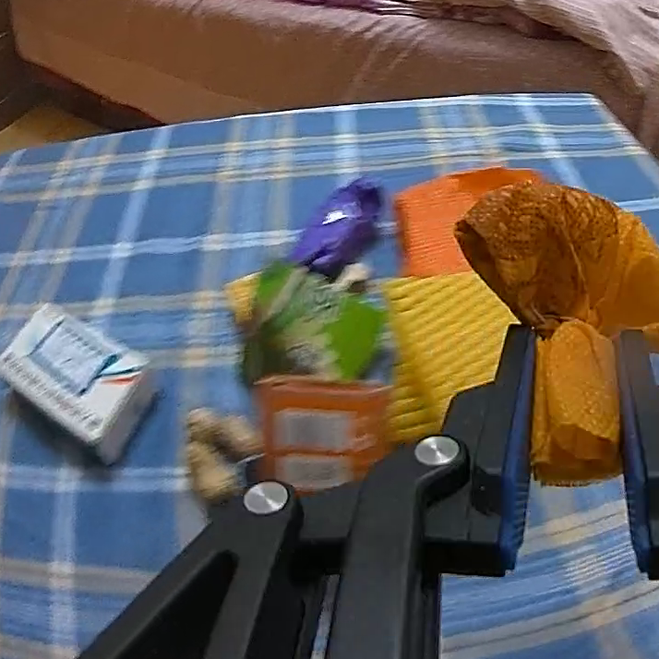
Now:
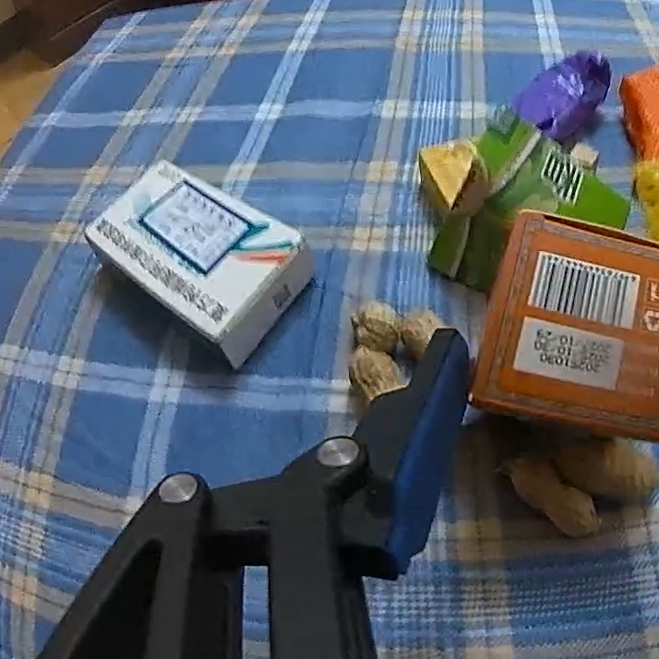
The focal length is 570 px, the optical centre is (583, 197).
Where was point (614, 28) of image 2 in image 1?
[407, 138]
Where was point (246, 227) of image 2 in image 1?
[106, 357]
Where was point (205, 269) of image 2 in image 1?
[82, 390]
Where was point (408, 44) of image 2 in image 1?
[228, 177]
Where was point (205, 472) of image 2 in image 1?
[101, 539]
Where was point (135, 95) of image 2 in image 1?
[19, 237]
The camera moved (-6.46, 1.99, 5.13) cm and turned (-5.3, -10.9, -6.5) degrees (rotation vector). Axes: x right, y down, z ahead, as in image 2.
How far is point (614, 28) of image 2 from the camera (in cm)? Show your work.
Match in image 1: (407, 138)
Lens distortion: too large to triangulate
Depth: about 36.2 cm
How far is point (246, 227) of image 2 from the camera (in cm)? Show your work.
Match in image 1: (106, 357)
Lens distortion: too large to triangulate
Depth: about 17.2 cm
